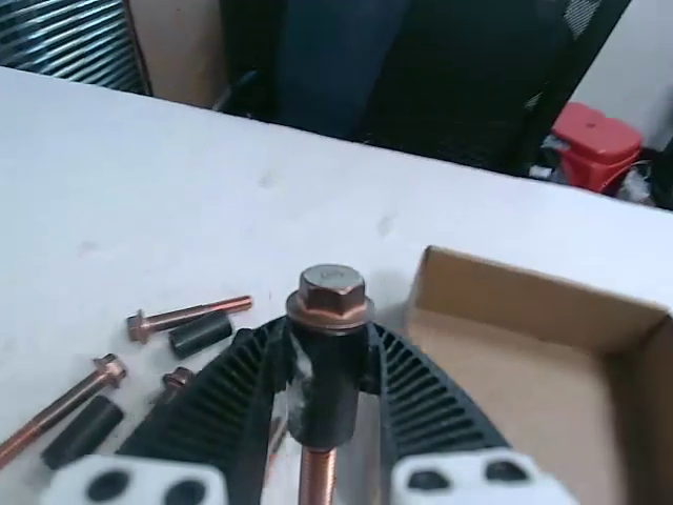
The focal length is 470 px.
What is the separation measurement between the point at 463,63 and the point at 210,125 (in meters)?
0.32

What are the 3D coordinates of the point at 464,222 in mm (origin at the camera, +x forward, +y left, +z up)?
(413, -103, 26)

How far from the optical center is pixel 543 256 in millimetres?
392

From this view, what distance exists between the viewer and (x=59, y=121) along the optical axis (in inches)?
18.34

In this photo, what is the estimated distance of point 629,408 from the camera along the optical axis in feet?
0.95

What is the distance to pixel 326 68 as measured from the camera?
0.49 m

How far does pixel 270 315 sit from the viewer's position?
0.31 meters

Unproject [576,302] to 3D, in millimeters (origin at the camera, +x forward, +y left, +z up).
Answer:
(297, -143, -31)

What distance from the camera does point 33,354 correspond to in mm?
271

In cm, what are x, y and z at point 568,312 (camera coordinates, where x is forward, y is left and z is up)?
(30.3, -14.1, -3.8)

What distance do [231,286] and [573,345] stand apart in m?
0.23

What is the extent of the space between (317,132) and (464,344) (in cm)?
31.4

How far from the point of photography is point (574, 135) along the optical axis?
4.308 feet

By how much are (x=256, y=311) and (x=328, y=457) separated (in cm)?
19.0

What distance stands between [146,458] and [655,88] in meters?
2.38

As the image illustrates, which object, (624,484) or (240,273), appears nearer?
(624,484)

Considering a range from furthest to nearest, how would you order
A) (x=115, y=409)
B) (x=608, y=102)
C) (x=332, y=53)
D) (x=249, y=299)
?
1. (x=608, y=102)
2. (x=332, y=53)
3. (x=249, y=299)
4. (x=115, y=409)

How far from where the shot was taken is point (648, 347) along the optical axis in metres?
0.30

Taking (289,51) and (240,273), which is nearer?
(240,273)

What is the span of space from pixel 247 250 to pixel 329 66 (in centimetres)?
24.2

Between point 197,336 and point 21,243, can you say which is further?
point 21,243

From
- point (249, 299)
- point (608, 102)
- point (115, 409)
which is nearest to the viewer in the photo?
point (115, 409)

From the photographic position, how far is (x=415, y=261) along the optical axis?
368 millimetres
